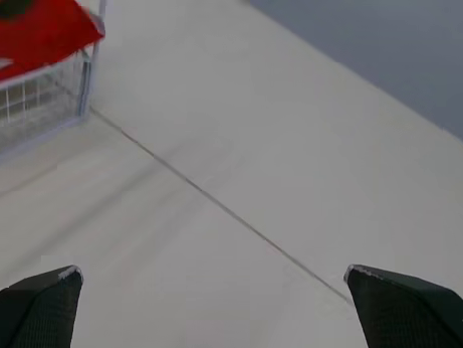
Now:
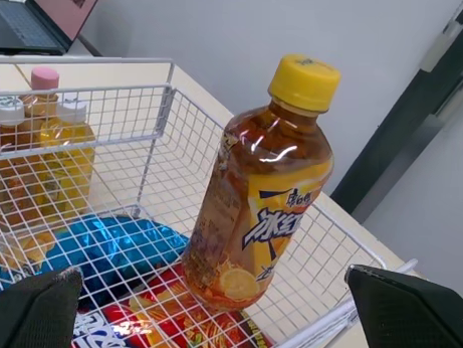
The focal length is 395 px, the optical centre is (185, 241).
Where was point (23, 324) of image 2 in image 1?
on the gripper
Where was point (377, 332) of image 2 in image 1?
on the gripper
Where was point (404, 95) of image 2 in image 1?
out of view
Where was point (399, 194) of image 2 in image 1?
out of view
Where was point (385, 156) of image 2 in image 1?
out of view
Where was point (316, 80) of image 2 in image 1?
out of view
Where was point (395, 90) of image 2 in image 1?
out of view
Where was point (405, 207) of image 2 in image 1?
out of view
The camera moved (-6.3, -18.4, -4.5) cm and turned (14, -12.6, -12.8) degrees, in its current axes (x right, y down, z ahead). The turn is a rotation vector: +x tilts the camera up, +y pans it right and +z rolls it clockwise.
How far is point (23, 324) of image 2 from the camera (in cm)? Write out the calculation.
In image 1: it moves with the camera, so can't triangulate
Depth by eye ≈ 6.7 cm
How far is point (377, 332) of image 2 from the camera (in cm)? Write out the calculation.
In image 1: it moves with the camera, so can't triangulate
Depth by eye ≈ 9.0 cm
